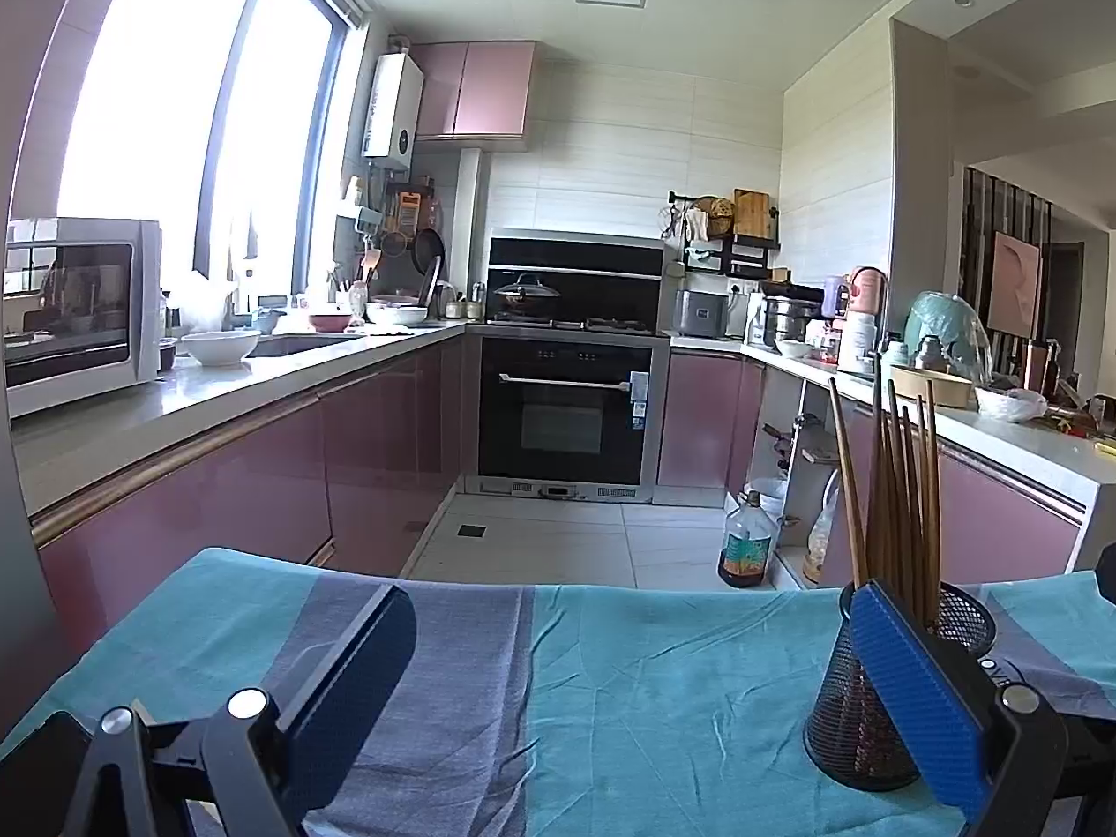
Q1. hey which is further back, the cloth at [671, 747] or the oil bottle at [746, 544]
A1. the oil bottle

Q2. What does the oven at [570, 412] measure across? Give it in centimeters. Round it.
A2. 80 cm

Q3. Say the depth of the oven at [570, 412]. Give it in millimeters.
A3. 2249 mm

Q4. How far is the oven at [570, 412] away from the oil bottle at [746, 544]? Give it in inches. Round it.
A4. 37 in

